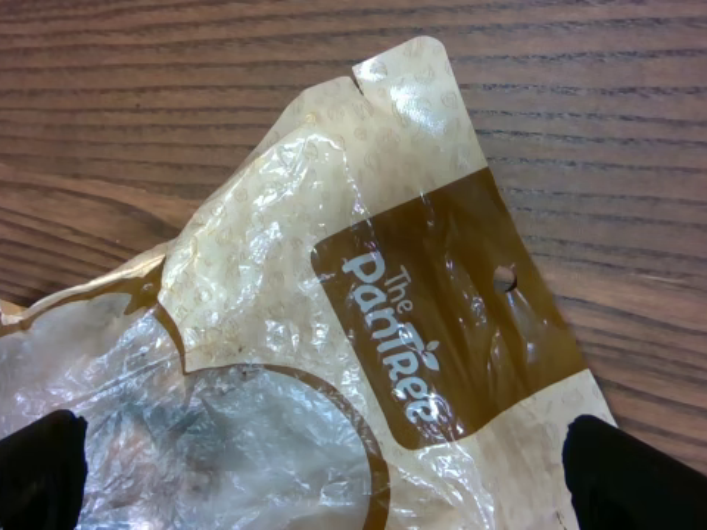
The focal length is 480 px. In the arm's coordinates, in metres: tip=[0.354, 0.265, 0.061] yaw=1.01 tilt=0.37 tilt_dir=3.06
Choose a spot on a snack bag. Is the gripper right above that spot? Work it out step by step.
Snack bag: pixel (318, 370)
Where the gripper would land: (368, 356)
Error right in the image ≈ -0.015 m
Error up in the image ≈ -0.005 m
Image right, in the arm's axes = (cos(yaw), sin(yaw)) = (cos(1.01), sin(1.01)) = (0.532, 0.847)
Image up, in the arm's axes = (-sin(yaw), cos(yaw)) = (-0.847, 0.532)
Move = error right × image right + error up × image up = -0.015 × (0.532, 0.847) + (-0.005) × (-0.847, 0.532) = (-0.004, -0.015) m
Goal = tip + move = (0.354, 0.265) + (-0.004, -0.015) = (0.350, 0.250) m
Distance to move = √((-0.004)² + (-0.015)²) = 0.016 m
Lined up (within 0.02 m)? 0.016 < 0.02, so yes
